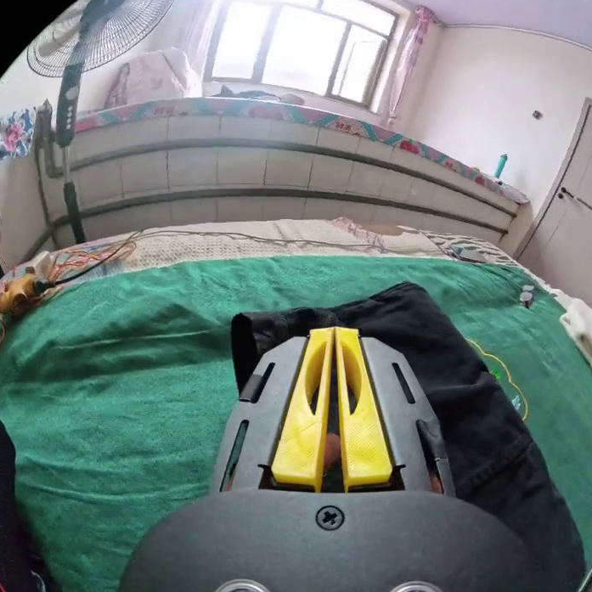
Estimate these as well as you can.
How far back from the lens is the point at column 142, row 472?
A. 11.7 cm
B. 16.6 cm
B. 16.6 cm
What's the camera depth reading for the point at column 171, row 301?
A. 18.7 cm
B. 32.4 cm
B. 32.4 cm
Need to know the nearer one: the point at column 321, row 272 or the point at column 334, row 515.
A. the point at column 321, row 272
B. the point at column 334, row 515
B. the point at column 334, row 515
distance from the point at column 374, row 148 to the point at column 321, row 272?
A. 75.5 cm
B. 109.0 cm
B. 109.0 cm
